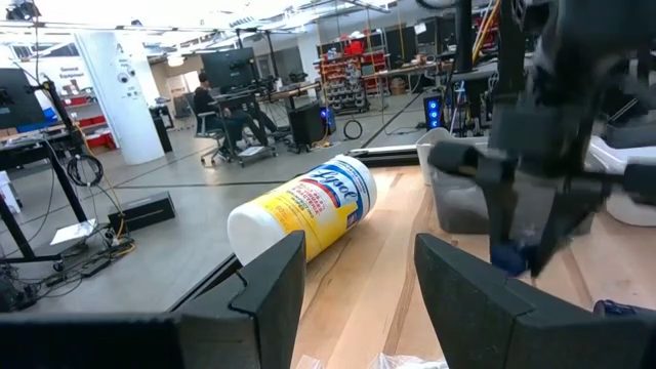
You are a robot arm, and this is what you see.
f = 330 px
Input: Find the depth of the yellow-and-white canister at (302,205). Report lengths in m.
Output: 0.43 meters
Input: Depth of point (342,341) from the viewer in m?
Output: 0.35 meters
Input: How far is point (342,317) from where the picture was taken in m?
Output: 0.38 meters
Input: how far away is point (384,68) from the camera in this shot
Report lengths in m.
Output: 4.83 meters
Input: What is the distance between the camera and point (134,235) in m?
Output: 2.90 meters
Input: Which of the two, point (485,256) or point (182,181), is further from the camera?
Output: Point (182,181)
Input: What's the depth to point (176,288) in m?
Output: 2.04 meters
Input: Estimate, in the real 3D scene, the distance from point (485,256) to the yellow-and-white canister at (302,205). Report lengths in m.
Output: 0.24 meters
